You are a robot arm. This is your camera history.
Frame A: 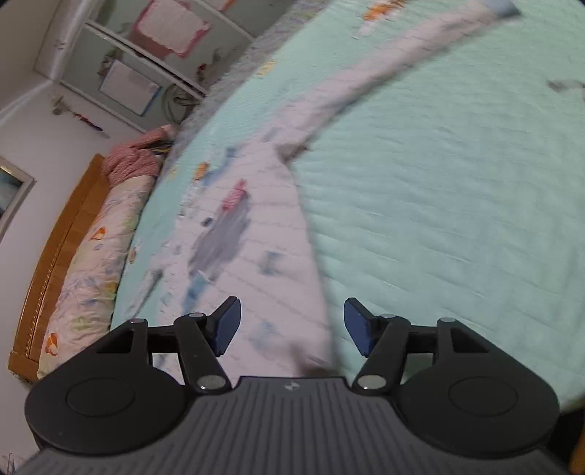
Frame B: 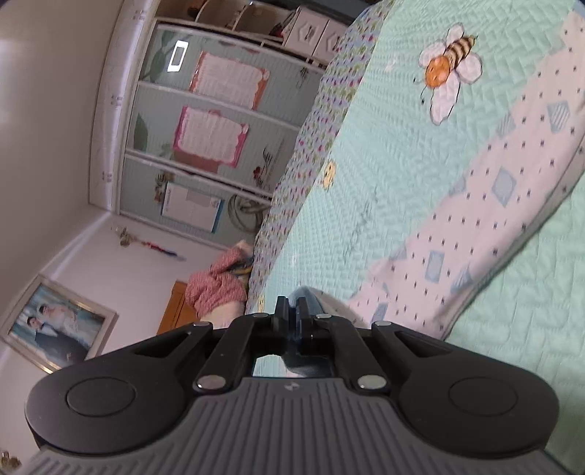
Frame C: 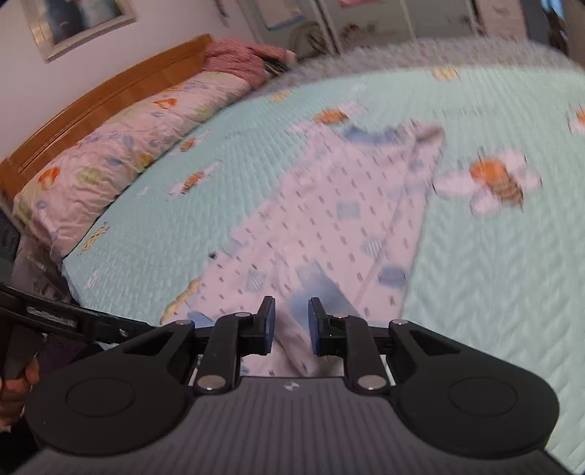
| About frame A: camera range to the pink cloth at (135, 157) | 1381 millimetres |
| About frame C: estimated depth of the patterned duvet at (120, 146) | 785 millimetres |
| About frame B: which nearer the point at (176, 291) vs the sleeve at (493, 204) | the sleeve at (493, 204) |
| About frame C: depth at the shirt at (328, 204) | 294 millimetres |
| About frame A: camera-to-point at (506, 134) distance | 135 millimetres |
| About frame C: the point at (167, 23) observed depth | 1400 millimetres |
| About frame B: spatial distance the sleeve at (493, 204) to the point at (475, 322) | 88 millimetres |
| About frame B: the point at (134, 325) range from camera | 1769 millimetres |
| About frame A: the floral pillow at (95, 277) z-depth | 913 millimetres |
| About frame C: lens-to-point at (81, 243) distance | 647 millimetres |
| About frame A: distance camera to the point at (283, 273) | 243 millimetres |
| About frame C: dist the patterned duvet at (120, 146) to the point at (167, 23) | 1475 millimetres |
